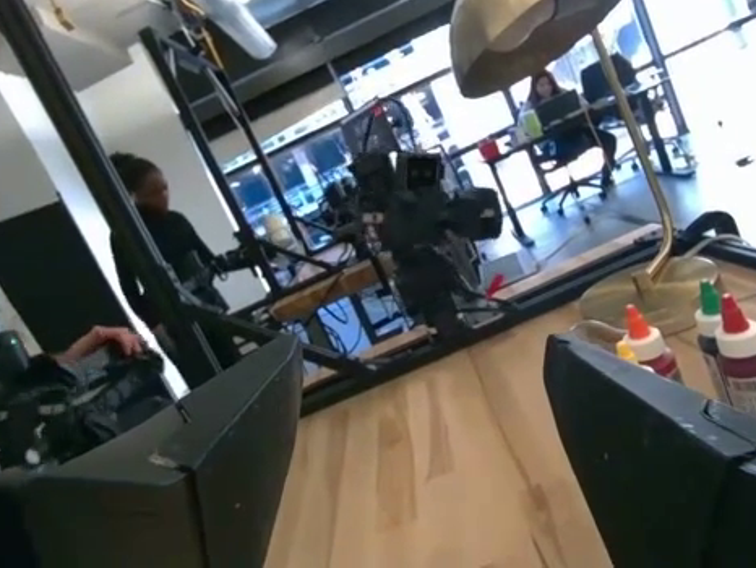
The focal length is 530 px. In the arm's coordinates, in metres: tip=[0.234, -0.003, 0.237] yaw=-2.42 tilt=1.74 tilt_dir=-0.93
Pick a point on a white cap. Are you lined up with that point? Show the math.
White cap: at (747, 343)
Spot straight below the gripper: below the image
Error right in the image ≈ 0.171 m
Error up in the image ≈ 0.224 m
Image right, in the arm's axes = (cos(yaw), sin(yaw)) = (cos(-2.42), sin(-2.42)) = (-0.751, -0.661)
Image up, in the arm's axes = (-sin(yaw), cos(yaw)) = (0.661, -0.751)
Move = error right * image right + error up * image up = 0.171 * (-0.751, -0.661) + 0.224 * (0.661, -0.751) = (0.020, -0.281) m
Target = tip + move = (0.234, -0.003) + (0.020, -0.281) = (0.254, -0.284) m
Length of the move = sqrt(0.020^2 + (-0.281)^2) = 0.282 m
Lined up (within 0.02 m)? 0.282 >= 0.02, so no
